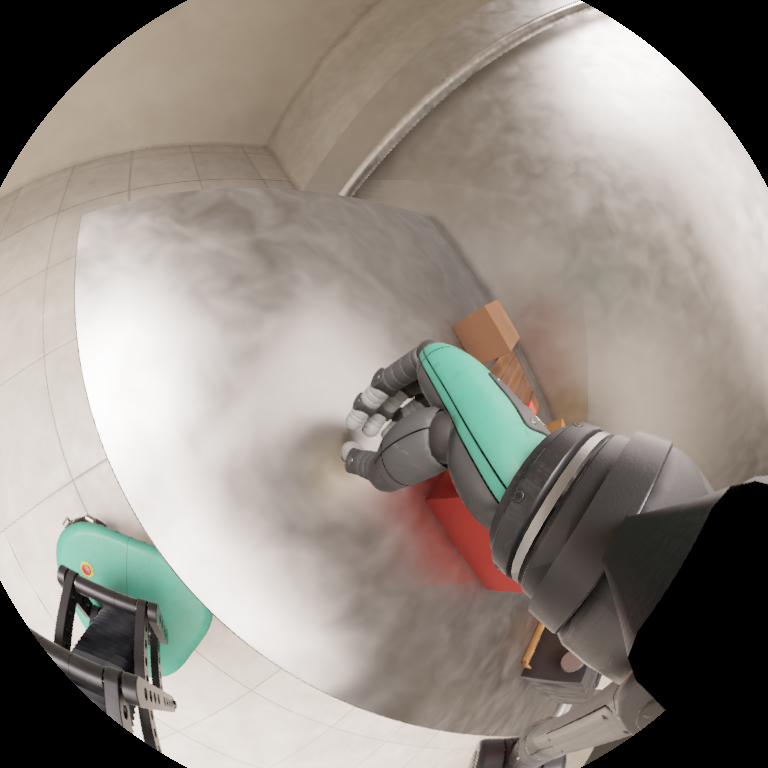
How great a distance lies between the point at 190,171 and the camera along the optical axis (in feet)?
3.560

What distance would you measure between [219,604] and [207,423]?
0.129 m

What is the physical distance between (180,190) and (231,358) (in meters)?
1.978

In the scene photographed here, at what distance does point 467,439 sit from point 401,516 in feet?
0.568

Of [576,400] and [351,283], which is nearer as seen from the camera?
[351,283]

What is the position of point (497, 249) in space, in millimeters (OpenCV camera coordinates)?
(286, -339, 552)

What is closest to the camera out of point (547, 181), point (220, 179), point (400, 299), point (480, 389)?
point (480, 389)

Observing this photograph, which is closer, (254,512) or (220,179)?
(254,512)

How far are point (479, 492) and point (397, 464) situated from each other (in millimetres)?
42

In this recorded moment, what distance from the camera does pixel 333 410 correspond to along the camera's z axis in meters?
0.220

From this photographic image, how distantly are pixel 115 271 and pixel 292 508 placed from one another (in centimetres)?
25.2

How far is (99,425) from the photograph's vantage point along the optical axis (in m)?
0.095

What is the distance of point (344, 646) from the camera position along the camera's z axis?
13.4cm

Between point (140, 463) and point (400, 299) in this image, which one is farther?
point (400, 299)

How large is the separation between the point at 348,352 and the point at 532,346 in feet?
1.803

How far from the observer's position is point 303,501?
17.4 cm

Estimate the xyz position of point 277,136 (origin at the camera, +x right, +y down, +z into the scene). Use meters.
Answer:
(-1.046, -2.431, 1.567)

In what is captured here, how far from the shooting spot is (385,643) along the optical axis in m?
0.152

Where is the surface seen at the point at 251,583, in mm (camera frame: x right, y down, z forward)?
(-90, 136, 124)

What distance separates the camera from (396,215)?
46.4 cm

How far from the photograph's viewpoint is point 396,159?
578mm

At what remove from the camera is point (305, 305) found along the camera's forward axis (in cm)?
24.0

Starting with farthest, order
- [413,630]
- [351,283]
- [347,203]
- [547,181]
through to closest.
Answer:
[547,181] > [347,203] > [351,283] > [413,630]
